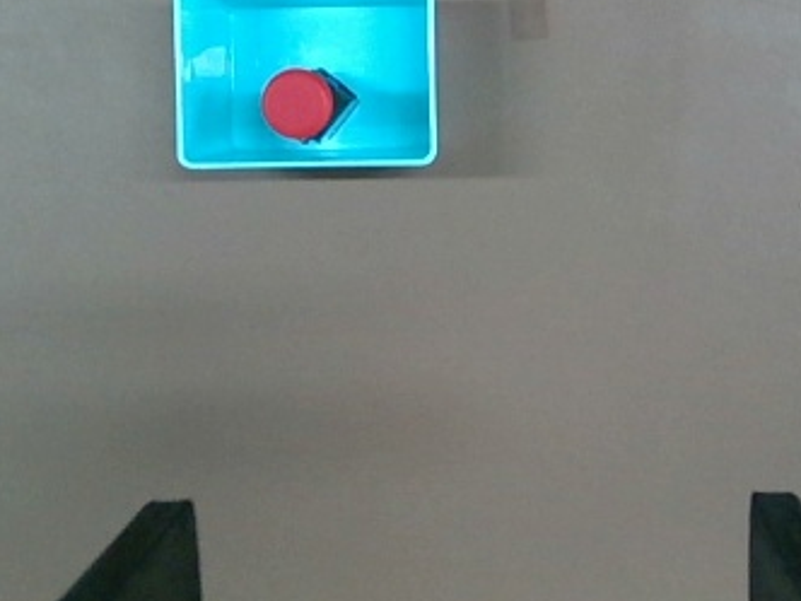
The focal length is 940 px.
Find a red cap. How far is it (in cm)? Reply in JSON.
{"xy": [297, 95], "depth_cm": 50.5}
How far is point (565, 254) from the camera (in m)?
0.590
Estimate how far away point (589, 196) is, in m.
0.589
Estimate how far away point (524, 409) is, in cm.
59.1
